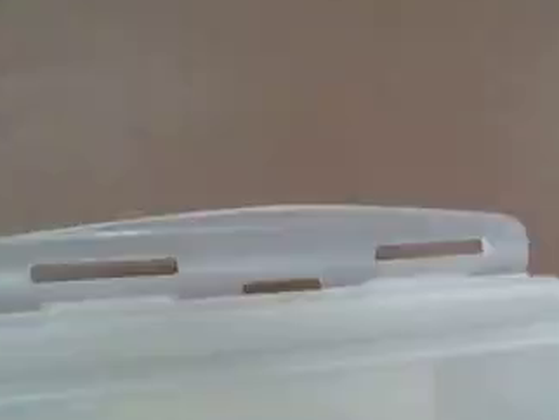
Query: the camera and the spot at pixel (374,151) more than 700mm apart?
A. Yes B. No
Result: B. No
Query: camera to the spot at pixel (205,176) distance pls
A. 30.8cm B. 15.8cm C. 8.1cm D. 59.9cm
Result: A. 30.8cm
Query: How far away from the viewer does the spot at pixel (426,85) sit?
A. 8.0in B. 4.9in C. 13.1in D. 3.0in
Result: C. 13.1in
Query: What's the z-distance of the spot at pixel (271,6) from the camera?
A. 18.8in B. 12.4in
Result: B. 12.4in
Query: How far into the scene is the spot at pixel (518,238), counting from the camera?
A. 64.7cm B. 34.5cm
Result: B. 34.5cm
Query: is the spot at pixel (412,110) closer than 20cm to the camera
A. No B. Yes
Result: A. No
